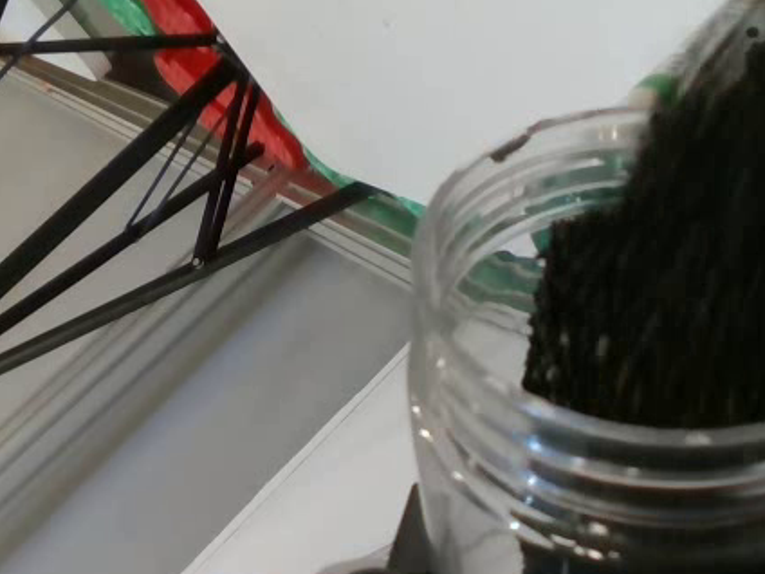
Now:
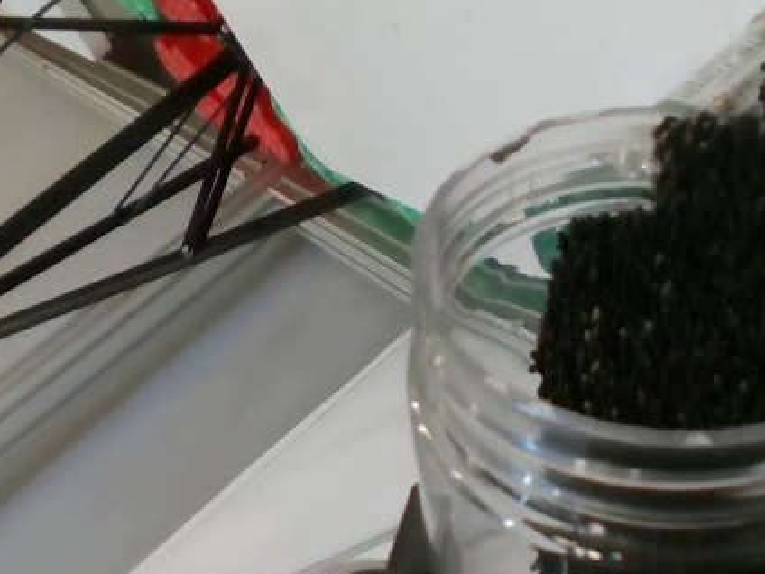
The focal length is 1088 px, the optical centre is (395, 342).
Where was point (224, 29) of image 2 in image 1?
[219, 39]
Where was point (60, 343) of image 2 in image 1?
[82, 364]
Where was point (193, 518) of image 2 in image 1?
[225, 528]
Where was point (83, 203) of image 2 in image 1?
[96, 222]
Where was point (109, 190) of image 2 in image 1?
[119, 208]
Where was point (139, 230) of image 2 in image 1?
[152, 246]
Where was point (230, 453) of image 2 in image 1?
[256, 461]
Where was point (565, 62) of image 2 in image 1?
[555, 44]
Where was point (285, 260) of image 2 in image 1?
[298, 264]
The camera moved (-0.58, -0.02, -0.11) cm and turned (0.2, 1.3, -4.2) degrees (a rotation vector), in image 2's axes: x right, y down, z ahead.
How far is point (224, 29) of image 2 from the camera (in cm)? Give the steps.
Match in image 1: (219, 39)
Lens distortion: small
With the camera's turn undone = (219, 39) rotated by (-0.2, -1.3, 4.2) degrees = (216, 29)
Shift in x = 216 - 224 = -8 px, too small to triangulate
Estimated depth: about 95.8 cm
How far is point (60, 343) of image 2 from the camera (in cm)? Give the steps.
Match in image 1: (82, 364)
Lens distortion: small
With the camera's turn undone = (82, 364) rotated by (-0.2, -1.3, 4.2) degrees = (54, 344)
Shift in x = 54 - 60 = -6 px, too small to triangulate
Estimated depth: about 115.6 cm
